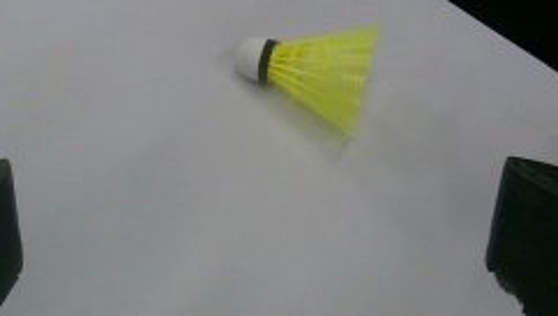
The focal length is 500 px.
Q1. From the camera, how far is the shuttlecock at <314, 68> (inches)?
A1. I'd say 11.4 inches.

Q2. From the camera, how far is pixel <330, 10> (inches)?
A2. I'd say 15.4 inches.

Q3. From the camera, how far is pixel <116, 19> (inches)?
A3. I'd say 12.0 inches.

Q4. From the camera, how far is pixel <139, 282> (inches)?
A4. I'd say 8.6 inches.

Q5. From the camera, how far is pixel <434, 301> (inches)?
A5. I'd say 10.7 inches.

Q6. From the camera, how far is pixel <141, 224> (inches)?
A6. I'd say 9.2 inches.

